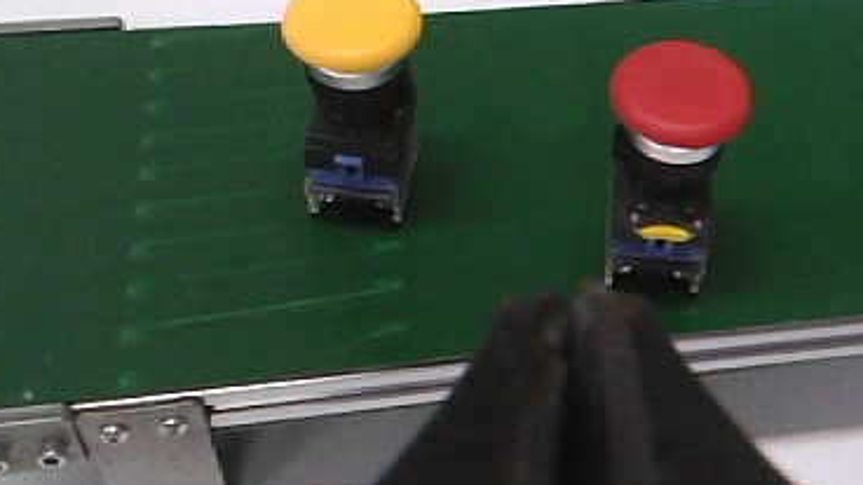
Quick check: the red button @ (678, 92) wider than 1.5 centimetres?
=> Yep
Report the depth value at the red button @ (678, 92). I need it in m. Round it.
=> 0.31 metres
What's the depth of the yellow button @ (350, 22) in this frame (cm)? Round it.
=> 31 centimetres
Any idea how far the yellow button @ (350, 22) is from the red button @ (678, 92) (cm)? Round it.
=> 9 centimetres
